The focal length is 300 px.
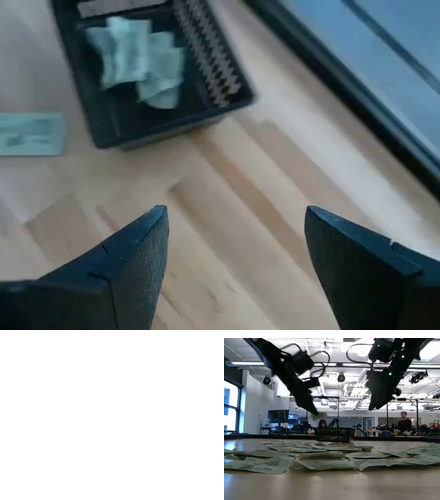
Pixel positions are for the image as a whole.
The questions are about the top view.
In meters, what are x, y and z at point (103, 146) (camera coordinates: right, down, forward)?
(-0.071, -0.011, 0.178)

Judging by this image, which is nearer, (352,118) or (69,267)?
(69,267)

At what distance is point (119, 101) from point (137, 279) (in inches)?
7.78

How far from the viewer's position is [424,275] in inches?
2.37

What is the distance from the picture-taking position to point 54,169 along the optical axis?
0.220 m

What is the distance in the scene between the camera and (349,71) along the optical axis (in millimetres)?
283

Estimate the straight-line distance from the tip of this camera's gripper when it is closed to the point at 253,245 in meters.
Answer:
0.129

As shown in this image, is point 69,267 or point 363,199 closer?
point 69,267

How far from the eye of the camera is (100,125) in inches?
7.33

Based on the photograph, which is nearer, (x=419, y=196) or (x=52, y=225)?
(x=52, y=225)

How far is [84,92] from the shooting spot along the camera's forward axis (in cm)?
18.9

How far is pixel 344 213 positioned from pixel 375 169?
55 mm

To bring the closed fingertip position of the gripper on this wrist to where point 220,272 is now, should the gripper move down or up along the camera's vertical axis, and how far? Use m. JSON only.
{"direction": "down", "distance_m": 0.061}

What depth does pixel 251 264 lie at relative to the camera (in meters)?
0.225

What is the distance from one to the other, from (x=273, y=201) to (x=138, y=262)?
0.182 metres

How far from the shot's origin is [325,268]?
3.61 inches

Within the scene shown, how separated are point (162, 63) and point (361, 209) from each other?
20.7cm

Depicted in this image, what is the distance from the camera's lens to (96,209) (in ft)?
0.710

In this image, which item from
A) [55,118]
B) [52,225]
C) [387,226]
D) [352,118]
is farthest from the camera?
[352,118]

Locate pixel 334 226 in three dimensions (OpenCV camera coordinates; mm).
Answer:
(33, 18, 86)

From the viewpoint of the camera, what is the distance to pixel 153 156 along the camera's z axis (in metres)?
0.237

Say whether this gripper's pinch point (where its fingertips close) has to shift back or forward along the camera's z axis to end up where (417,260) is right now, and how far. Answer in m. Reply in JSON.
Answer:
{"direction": "back", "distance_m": 0.042}

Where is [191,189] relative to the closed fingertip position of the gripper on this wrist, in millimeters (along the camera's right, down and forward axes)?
(-30, 0, 125)

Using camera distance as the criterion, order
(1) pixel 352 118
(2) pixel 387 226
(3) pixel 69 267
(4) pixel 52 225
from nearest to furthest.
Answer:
1. (3) pixel 69 267
2. (4) pixel 52 225
3. (2) pixel 387 226
4. (1) pixel 352 118

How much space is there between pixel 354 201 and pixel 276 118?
0.098 meters

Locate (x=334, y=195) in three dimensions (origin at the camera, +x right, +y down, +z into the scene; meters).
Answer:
(0.097, 0.026, 0.256)

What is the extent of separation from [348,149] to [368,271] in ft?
0.727
